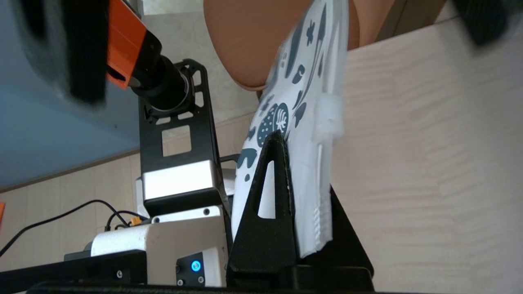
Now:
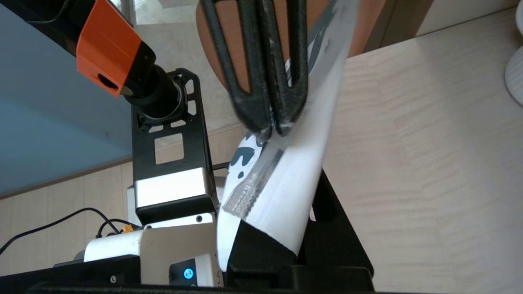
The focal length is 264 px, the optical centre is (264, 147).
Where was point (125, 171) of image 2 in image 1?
[133, 163]
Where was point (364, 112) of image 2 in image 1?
[378, 104]
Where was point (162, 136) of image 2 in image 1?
[170, 128]
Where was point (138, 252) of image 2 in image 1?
[144, 247]
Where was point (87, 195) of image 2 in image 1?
[97, 186]
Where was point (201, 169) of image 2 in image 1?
[208, 161]
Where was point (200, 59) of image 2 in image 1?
[208, 49]
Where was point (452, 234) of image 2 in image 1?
[469, 233]
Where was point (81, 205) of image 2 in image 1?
[91, 196]
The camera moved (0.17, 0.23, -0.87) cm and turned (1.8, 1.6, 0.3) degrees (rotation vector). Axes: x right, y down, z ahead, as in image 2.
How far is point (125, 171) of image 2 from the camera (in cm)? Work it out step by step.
Same point in image 1: (133, 163)
Lens distortion: small
Without the rotation = (133, 163) rotated by (-1.8, -1.6, -0.3) degrees = (123, 172)
Shift in x = 123 - 125 = -2 px, too small to triangulate
Depth ≈ 131.4 cm
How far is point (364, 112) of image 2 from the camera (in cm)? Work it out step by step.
Same point in image 1: (378, 104)
Lens distortion: small
Without the rotation = (378, 104) rotated by (-1.8, -1.6, -0.3) degrees = (369, 112)
Shift in x = 369 - 364 = 5 px, too small to triangulate
Depth ≈ 30.6 cm
